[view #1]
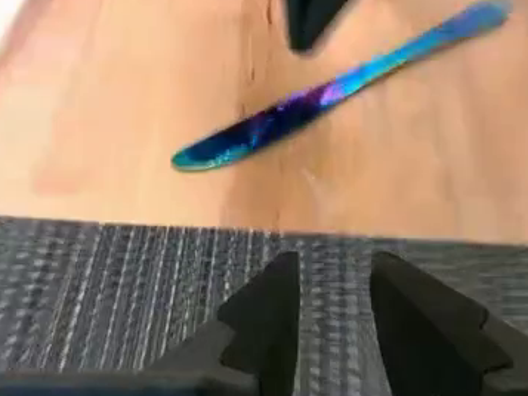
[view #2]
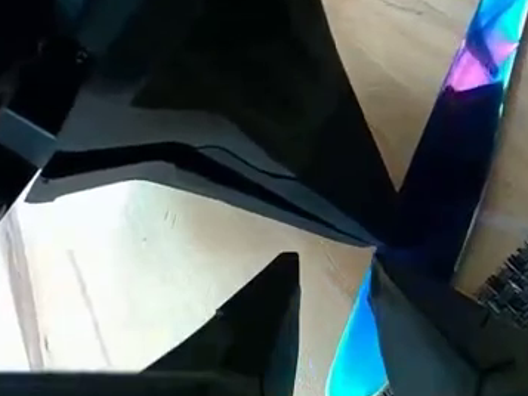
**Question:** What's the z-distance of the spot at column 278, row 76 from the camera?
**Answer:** Approx. 96 mm

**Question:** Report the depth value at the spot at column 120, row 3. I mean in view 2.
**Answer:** Approx. 70 mm

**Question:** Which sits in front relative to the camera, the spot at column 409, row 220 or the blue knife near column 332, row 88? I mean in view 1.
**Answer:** The spot at column 409, row 220

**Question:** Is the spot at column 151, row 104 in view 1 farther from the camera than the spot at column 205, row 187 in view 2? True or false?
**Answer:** True

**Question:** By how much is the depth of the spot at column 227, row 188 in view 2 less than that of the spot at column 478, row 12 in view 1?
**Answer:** 178 mm

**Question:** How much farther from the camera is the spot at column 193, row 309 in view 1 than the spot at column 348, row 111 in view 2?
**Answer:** 77 mm

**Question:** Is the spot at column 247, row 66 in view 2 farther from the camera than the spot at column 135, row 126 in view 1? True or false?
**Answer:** False

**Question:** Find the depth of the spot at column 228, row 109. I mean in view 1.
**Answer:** Approx. 239 mm

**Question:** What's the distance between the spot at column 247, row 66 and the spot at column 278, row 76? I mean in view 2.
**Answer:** Approx. 8 mm

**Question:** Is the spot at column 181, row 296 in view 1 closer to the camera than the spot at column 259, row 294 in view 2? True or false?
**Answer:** False

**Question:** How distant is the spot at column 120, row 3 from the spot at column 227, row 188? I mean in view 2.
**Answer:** Approx. 44 mm

